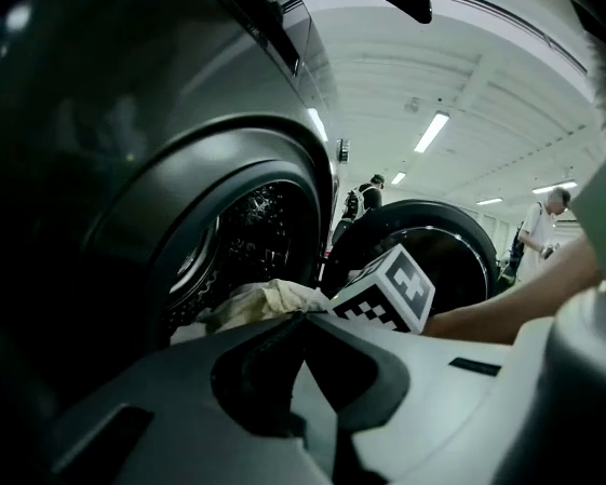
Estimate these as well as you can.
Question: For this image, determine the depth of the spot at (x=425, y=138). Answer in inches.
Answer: It's 81.2 in away.

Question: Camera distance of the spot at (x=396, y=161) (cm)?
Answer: I'd estimate 399.5 cm.

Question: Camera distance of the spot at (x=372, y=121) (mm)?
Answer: It's roughly 2558 mm from the lens.

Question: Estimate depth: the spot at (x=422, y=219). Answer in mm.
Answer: The camera is 321 mm from the spot at (x=422, y=219).

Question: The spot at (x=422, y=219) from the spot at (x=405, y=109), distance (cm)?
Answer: I'd say 234.1 cm.

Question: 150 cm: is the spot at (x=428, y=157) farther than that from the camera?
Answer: yes

